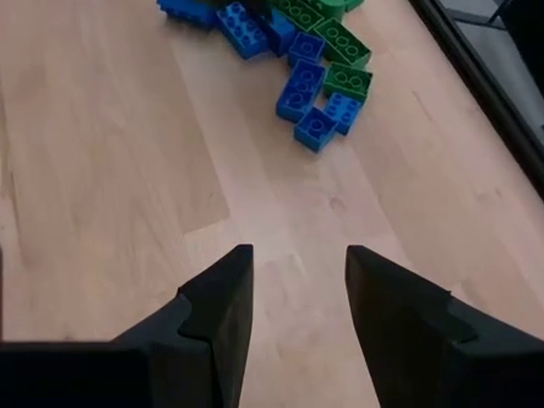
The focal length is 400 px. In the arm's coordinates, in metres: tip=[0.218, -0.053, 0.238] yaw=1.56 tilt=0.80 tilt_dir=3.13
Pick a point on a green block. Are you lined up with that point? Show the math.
Green block: at (347, 52)
Going straight down, the gripper lands at: (280, 339)
Offset right in the image ≈ 0.074 m
Offset up in the image ≈ 0.290 m
Image right, in the arm's axes = (cos(yaw), sin(yaw)) = (cos(1.56), sin(1.56)) = (0.011, 1.000)
Image up, in the arm's axes = (-sin(yaw), cos(yaw)) = (-1.000, 0.011)
Move = offset right × image right + offset up × image up = 0.074 × (0.011, 1.000) + 0.290 × (-1.000, 0.011) = (-0.289, 0.077) m
Target = tip + move = (0.218, -0.053) + (-0.289, 0.077) = (-0.071, 0.024) m
Distance to move = √((-0.289)² + 0.077²) = 0.299 m
Lined up (within 0.02 m)? 0.299 ≥ 0.02, so no
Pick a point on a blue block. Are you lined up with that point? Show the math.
Blue block: at (238, 27)
Going straight down, the gripper lands at: (280, 339)
Offset right in the image ≈ -0.045 m
Offset up in the image ≈ 0.323 m
Image right, in the arm's axes = (cos(yaw), sin(yaw)) = (cos(1.56), sin(1.56)) = (0.011, 1.000)
Image up, in the arm's axes = (-sin(yaw), cos(yaw)) = (-1.000, 0.011)
Move = offset right × image right + offset up × image up = -0.045 × (0.011, 1.000) + 0.323 × (-1.000, 0.011) = (-0.323, -0.041) m
Target = tip + move = (0.218, -0.053) + (-0.323, -0.041) = (-0.105, -0.094) m
Distance to move = √((-0.323)² + (-0.041)²) = 0.326 m
Lined up (within 0.02 m)? 0.326 ≥ 0.02, so no
